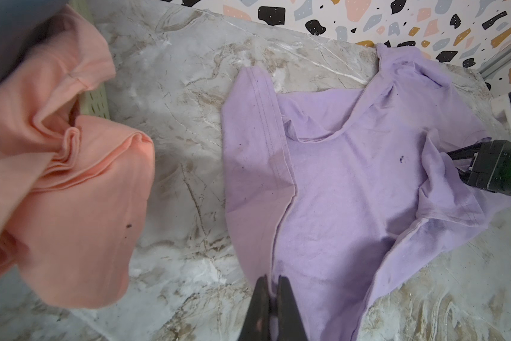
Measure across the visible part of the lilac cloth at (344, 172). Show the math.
True size: about 38.0 cm
Edges: (251, 67), (425, 264)
Size in the image = sqrt((425 - 251)^2 + (264 - 67)^2) = 263 px
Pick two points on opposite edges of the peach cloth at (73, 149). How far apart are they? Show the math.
True size: about 19.9 cm
Edges: (73, 10), (73, 307)
Size in the image = 307 - 10 = 297 px
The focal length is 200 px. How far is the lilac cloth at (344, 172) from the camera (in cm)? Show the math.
Distance = focal length * true size / size in the image = 200 * 38.0 / 263 = 28.9 cm
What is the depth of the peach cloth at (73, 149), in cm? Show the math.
Distance = focal length * true size / size in the image = 200 * 19.9 / 297 = 13.4 cm
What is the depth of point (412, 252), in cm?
28.6
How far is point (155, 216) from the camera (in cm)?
22.7
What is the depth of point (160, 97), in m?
0.279
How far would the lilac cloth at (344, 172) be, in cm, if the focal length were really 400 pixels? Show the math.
Distance = focal length * true size / size in the image = 400 * 38.0 / 263 = 57.8 cm
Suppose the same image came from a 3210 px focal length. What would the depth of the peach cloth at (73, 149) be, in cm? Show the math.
Distance = focal length * true size / size in the image = 3210 * 19.9 / 297 = 215.1 cm
